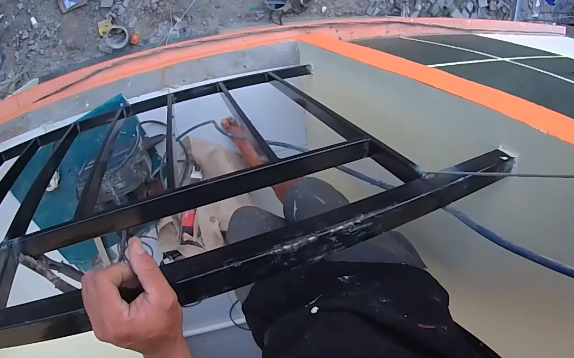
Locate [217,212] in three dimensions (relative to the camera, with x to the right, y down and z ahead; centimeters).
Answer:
(-25.4, 12.2, 119.9)

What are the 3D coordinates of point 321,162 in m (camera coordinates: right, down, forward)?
(0.051, -0.025, 0.498)

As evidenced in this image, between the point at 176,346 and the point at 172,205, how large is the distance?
0.812 feet

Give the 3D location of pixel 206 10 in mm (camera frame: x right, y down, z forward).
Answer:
(-1218, -2224, 4076)

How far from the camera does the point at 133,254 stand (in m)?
0.263

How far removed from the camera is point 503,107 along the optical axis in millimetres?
415

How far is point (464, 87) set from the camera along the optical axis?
1.633 ft

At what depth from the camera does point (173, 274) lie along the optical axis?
31.0 cm

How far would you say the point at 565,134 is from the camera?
322mm

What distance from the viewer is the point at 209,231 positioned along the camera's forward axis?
1.159 meters

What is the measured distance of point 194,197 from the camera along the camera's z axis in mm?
481

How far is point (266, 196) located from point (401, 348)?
0.978 meters

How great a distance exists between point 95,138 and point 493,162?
3.849 ft

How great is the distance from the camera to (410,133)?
57.4cm

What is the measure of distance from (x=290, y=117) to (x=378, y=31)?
0.793 metres

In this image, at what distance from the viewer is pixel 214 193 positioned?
47.1cm
